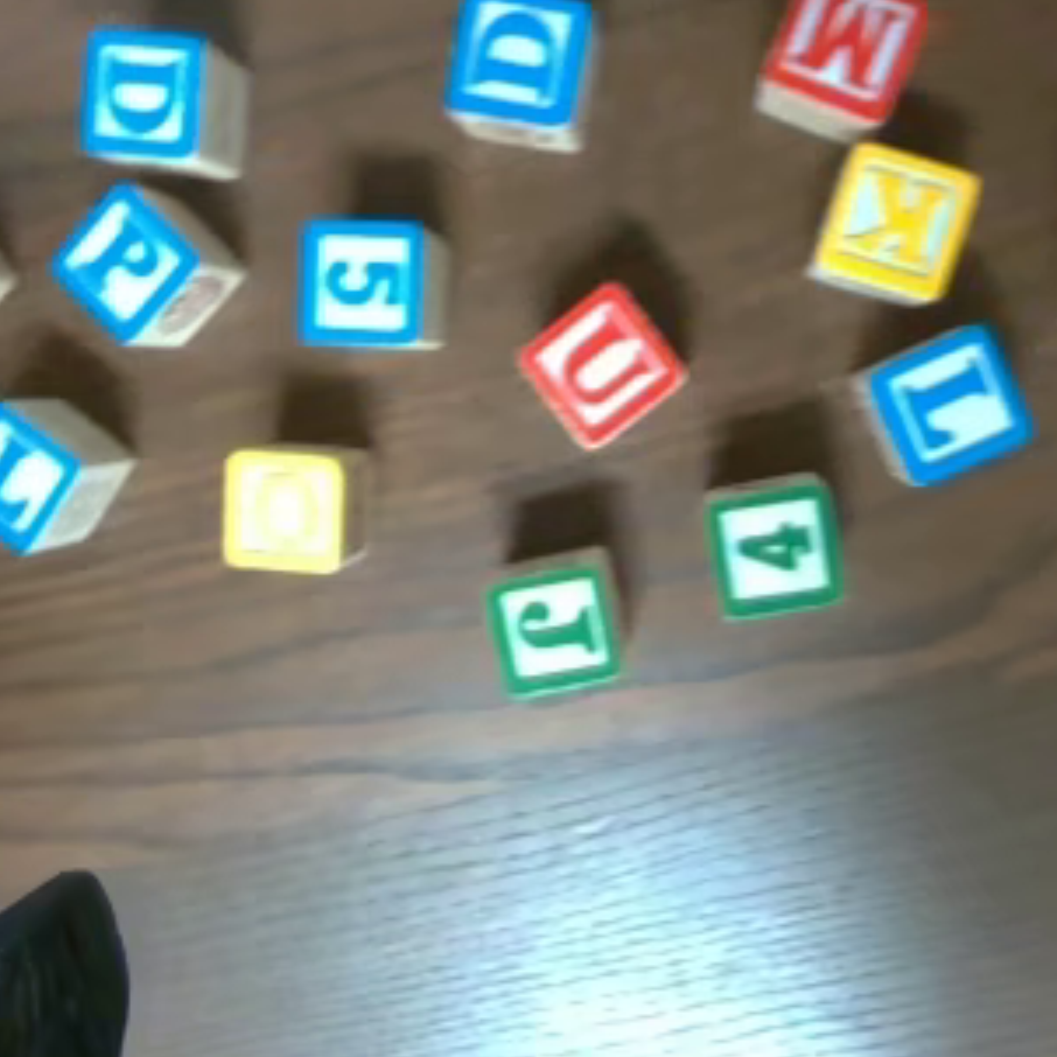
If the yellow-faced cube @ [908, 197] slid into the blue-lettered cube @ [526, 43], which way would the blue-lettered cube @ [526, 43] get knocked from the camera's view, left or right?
Left.
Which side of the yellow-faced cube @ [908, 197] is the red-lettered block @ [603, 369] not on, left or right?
Right.
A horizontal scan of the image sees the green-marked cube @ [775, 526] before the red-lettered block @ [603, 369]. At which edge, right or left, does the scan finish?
Left.
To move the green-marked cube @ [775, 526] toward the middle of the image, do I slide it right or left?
Left.
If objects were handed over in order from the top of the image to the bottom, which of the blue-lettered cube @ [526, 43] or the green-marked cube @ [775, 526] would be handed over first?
The blue-lettered cube.
